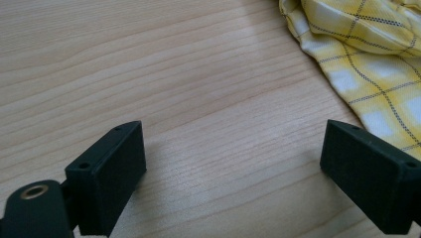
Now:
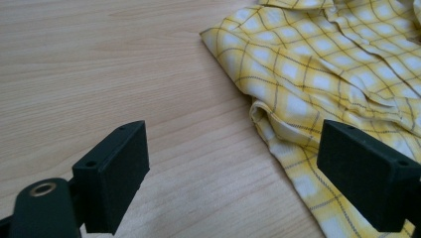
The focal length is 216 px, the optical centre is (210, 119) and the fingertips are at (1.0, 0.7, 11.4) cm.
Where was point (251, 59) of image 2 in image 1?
out of view
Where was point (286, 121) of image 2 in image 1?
[324, 4]
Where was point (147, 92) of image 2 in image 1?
out of view
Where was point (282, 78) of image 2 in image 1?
out of view
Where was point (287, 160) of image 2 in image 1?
[323, 53]
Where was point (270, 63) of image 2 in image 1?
out of view
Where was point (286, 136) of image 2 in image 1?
[323, 23]
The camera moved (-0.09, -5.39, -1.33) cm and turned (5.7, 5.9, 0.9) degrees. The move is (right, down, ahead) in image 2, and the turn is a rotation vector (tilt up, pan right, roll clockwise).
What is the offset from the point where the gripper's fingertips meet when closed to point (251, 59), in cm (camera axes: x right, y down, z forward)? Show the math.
Match in image 1: out of view, so can't triangulate
Depth ≈ 17.1 cm
Right of the camera = (x − centre x) × depth ÷ focal length = (251 − 210) × 17.1 ÷ 216 = 3.2 cm
Down from the camera = (y − centre y) × depth ÷ focal length = (59 − 119) × 17.1 ÷ 216 = -4.8 cm
Offset = (right, down, depth) − fingertips = (3.2, -4.8, 17.1) − (1.0, 0.7, 11.4) = (2.2, -5.5, 5.7) cm
Between the fingers? no
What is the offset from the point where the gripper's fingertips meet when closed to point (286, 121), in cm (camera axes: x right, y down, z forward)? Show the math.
Match in image 1: (324, 4)
Lens distortion: small
Corrected for the turn = (324, 4) rotated by (-5.7, -5.9, -0.9) degrees = (291, 33)
Disparity in y = 33 − 121 = -88 px
Pixels from centre = 33 − 119 = -86 px
Depth = (focal length × move down − pixels from centre × move ahead) ÷ disparity = (216 × (-5.39) − (-86) × (-1.33)) ÷ (-88) = (-1164.24 − 114.38) ÷ (-88) = -1278.62 ÷ (-88) = 14.5 cm
Right of the camera = (x − centre x) × depth ÷ focal length = (286 − 210) × 14.5 ÷ 216 = 5.1 cm
Down from the camera = (y − centre y) × depth ÷ focal length = (121 − 119) × 14.5 ÷ 216 = 0.1 cm
Offset = (right, down, depth) − fingertips = (5.1, 0.1, 14.5) − (1.0, 0.7, 11.4) = (4.1, -0.6, 3.1) cm
Between the fingers? no
